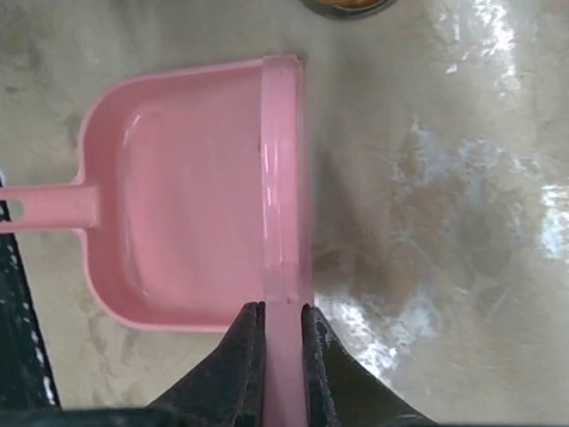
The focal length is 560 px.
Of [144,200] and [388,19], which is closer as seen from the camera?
[388,19]

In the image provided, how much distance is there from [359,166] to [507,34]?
0.092 meters

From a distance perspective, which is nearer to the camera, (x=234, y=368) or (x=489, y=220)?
(x=234, y=368)

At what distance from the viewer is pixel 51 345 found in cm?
35.9

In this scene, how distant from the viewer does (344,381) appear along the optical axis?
0.092m

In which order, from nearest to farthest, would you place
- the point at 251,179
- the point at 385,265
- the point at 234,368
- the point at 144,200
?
the point at 234,368
the point at 385,265
the point at 251,179
the point at 144,200

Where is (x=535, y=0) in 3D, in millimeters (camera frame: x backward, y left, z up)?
(-258, -116, 97)

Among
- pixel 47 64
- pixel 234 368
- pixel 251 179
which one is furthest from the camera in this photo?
pixel 47 64

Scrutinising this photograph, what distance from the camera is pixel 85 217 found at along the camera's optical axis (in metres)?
0.318

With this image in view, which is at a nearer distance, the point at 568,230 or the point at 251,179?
the point at 568,230

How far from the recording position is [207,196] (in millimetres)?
314

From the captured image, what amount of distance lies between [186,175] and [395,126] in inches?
4.72

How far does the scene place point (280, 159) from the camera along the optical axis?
14.5 centimetres

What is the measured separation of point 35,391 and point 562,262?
0.325 metres

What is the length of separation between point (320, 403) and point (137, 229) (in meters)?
0.268

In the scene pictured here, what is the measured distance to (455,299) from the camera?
0.873ft

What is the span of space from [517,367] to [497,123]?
0.115 metres

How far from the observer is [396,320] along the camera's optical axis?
0.277 m

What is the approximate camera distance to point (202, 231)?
315mm

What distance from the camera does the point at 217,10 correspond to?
319 millimetres

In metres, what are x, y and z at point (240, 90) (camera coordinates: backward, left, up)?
(-0.309, 0.024, 0.067)

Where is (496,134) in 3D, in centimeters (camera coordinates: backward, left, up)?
(-26.2, -10.0, 3.7)

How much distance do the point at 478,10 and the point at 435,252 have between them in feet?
0.383
